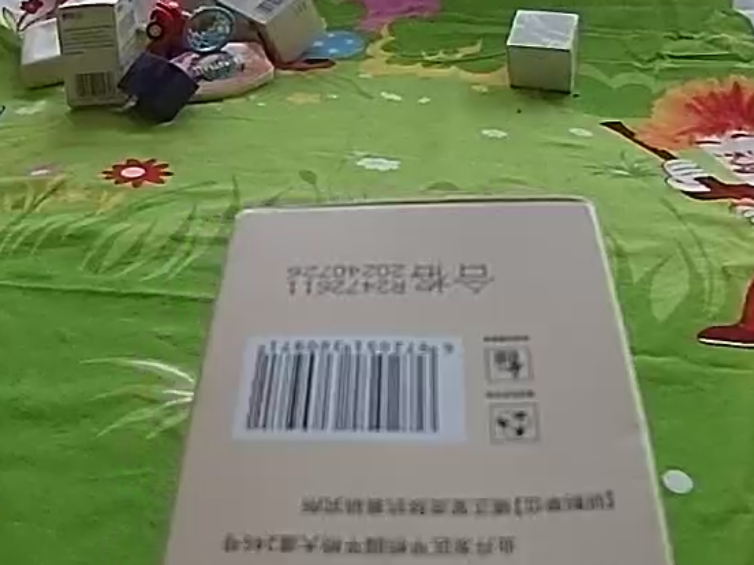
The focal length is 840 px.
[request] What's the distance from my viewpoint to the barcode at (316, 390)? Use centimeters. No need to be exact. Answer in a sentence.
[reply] In camera coordinates, the barcode at (316, 390) has a depth of 9 cm.
